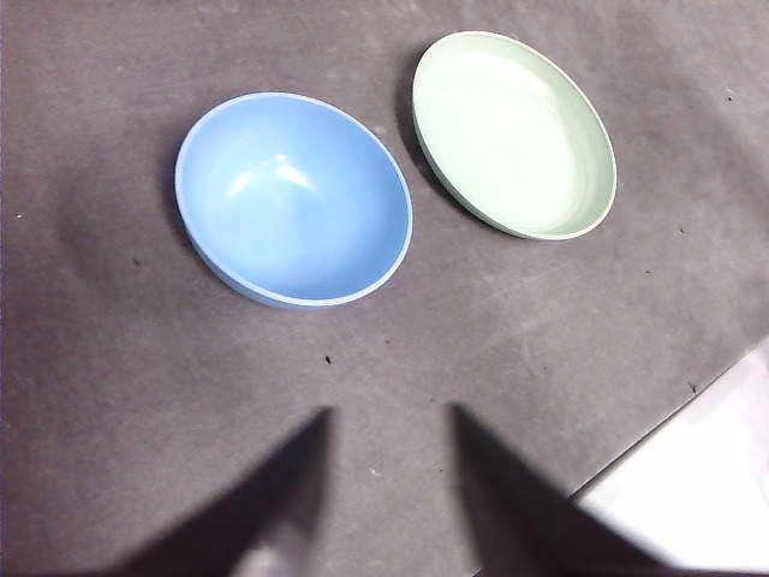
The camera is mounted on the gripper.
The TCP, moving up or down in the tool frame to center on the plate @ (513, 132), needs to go 3.1 centimetres up.
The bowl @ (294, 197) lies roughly 25.9 centimetres from the fingertips.
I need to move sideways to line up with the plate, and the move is 10.5 centimetres right.
